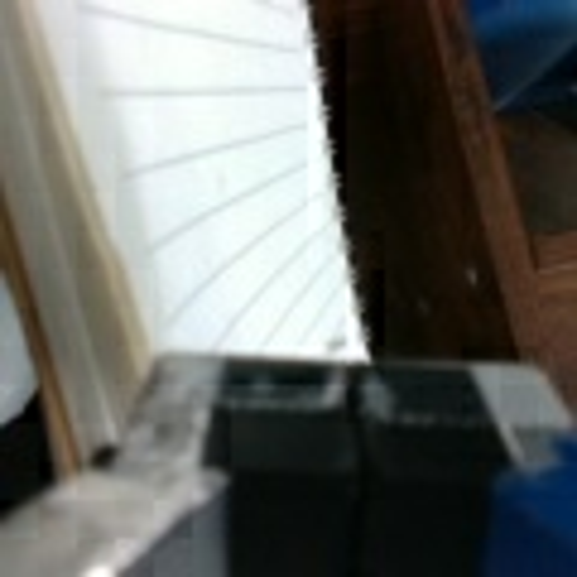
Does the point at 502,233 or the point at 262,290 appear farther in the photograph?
the point at 502,233

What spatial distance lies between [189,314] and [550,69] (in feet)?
0.995

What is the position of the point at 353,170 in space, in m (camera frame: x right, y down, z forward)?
(0.022, -0.074, 0.381)

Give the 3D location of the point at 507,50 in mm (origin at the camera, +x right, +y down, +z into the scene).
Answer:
(80, -107, 303)

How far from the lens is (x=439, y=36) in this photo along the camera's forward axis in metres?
0.241

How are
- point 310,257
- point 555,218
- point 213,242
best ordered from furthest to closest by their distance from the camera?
point 555,218
point 310,257
point 213,242

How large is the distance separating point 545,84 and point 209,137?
11.66 inches

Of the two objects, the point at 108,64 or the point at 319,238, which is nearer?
the point at 108,64

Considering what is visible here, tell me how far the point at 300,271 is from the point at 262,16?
1.94 inches

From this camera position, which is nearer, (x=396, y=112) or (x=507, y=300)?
(x=507, y=300)

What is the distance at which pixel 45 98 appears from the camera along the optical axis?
0.208 ft

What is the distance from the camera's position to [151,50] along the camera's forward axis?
8.8 centimetres

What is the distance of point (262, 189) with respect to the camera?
0.417ft

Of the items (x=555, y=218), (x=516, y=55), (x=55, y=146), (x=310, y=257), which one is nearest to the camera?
(x=55, y=146)

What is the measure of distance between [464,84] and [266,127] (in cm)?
12.6

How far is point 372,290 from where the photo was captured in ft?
1.271

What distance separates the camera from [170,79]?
9.3cm

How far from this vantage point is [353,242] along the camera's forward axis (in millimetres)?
385

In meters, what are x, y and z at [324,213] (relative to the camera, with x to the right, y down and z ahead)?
(0.003, -0.023, 0.174)

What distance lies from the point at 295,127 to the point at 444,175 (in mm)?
119

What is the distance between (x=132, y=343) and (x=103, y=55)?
0.099ft

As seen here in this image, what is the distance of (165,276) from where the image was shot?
0.269 feet

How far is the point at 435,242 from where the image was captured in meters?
0.300
